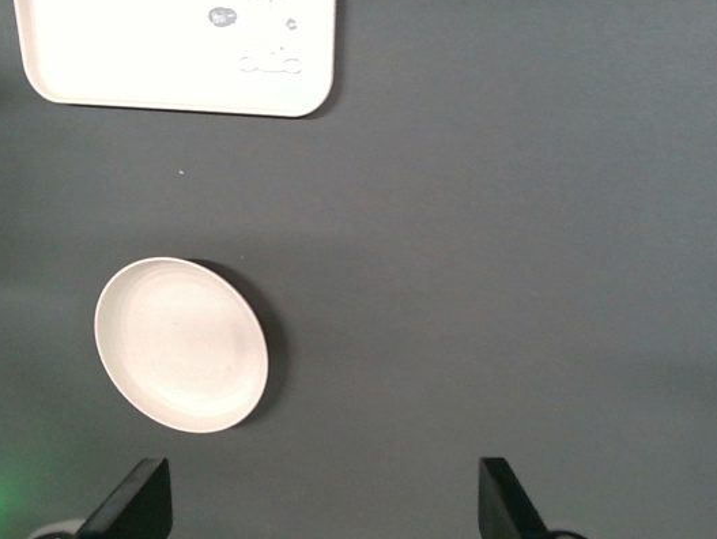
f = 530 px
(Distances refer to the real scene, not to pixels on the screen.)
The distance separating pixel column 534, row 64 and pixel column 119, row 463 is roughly 632 mm.
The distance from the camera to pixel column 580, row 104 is 425 mm.
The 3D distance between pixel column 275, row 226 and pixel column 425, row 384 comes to 214 mm.
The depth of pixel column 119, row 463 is 638 mm.
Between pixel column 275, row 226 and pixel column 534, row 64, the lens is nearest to pixel column 534, row 64.
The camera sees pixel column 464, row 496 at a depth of 549 mm.
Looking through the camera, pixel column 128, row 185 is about 527 mm away.
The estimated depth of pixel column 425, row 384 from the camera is 522 mm.
